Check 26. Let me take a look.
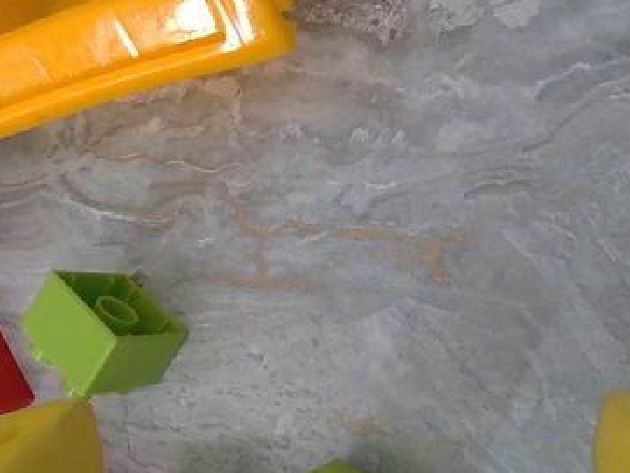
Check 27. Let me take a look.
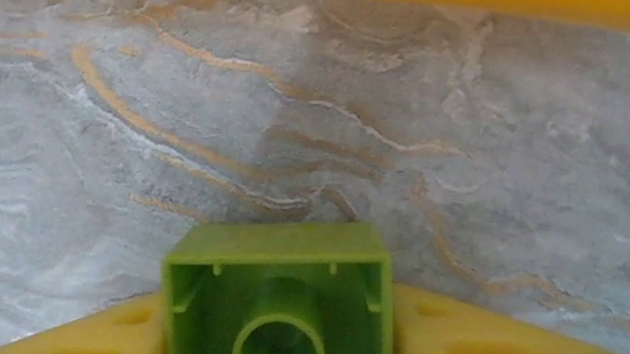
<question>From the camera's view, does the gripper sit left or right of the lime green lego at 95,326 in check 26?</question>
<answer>right</answer>
